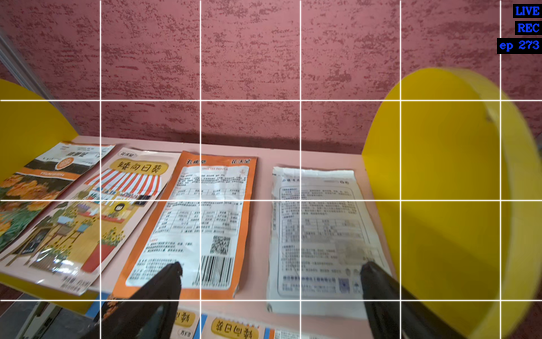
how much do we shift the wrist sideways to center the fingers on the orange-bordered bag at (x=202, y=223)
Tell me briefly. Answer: Maybe 7 centimetres left.
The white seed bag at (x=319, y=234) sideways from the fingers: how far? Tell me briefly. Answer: Just about 5 centimetres right.
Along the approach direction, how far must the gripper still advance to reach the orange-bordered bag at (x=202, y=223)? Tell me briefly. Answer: 9 centimetres from the fingertips.
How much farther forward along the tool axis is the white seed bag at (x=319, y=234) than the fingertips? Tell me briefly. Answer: Looks like 8 centimetres.
